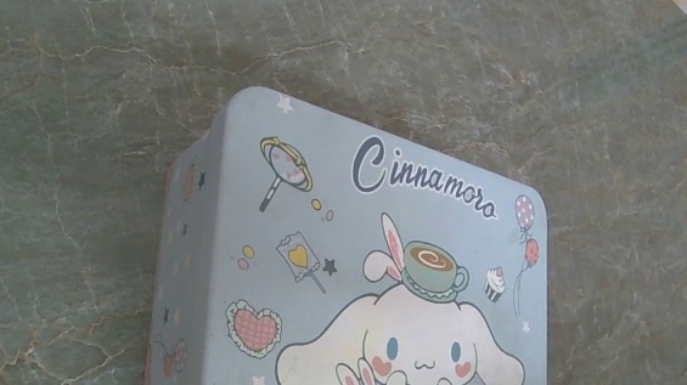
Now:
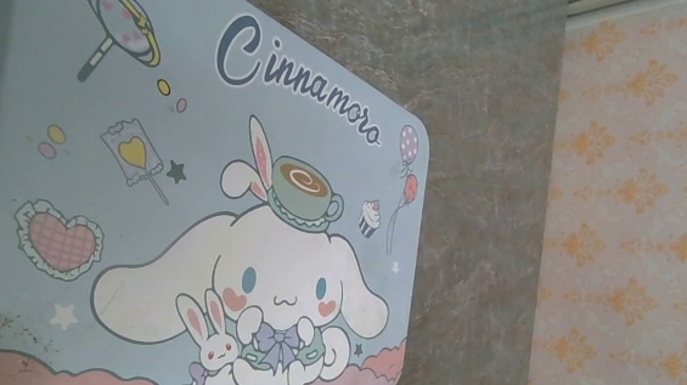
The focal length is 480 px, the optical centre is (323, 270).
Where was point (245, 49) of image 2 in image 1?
[373, 163]
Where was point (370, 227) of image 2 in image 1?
[496, 292]
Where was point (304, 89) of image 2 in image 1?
[423, 183]
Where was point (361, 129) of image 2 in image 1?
[477, 207]
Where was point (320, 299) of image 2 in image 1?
[456, 361]
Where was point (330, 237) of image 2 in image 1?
[459, 305]
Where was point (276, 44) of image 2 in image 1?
[397, 153]
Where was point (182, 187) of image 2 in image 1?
[335, 278]
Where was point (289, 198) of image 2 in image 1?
[420, 276]
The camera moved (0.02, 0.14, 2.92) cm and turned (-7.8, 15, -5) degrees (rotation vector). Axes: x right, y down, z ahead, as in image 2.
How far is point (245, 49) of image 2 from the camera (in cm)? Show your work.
Match in image 1: (373, 163)
Lens distortion: small
With the camera's turn undone = (373, 163) rotated by (7.8, -15, 5) degrees = (259, 90)
Shift in y = 90 - 49 = 41 px
Pixels from centre = 90 - 270 = -180 px
Depth = (focal length * move down - pixels from centre * move ahead) / shift = (480 * 0.14 - (-180) * 2.92) / 41 = (67.2 - (-525.6)) / 41 = 592.8 / 41 = 14.5 cm
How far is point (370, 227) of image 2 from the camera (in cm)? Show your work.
Match in image 1: (496, 292)
Lens distortion: small
With the camera's turn undone = (496, 292) rotated by (7.8, -15, 5) degrees = (364, 236)
Shift in y = 236 - 227 = 9 px, too small to triangulate
Depth by eye: about 19.6 cm
